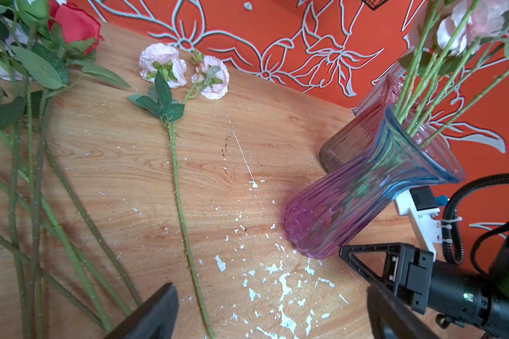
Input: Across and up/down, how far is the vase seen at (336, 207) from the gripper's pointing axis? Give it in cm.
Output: The alignment correction needed for the vase seen at (336, 207) in the tool frame is 8.6 cm to the right and 6.4 cm down.
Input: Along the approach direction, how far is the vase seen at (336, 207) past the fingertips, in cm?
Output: The axial distance from the jaws to the vase seen at (336, 207) is 15.7 cm.
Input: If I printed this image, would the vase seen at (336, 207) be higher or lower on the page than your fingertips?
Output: The vase seen at (336, 207) is higher in the image.
